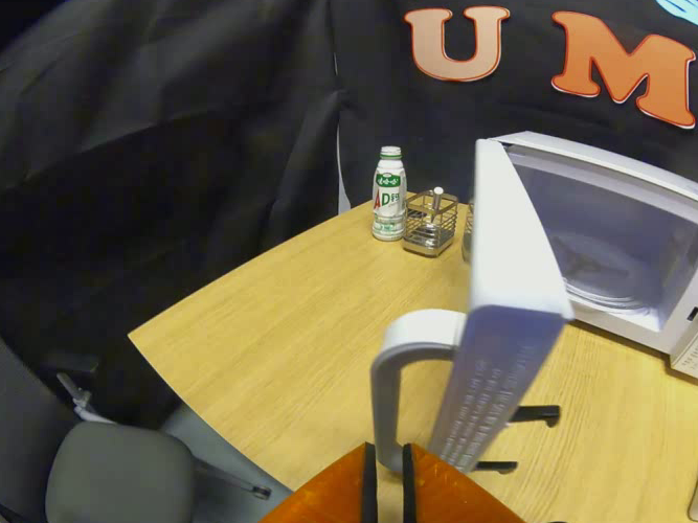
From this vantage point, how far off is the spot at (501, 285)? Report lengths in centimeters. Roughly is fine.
9 centimeters
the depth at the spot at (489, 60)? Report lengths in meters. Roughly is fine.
0.66 meters
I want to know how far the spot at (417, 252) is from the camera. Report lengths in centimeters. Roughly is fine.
58 centimeters
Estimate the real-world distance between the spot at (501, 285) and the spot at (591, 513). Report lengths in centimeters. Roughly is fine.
31 centimeters
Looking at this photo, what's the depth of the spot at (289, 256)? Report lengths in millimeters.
598 millimeters
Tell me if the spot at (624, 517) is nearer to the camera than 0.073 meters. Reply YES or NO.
NO
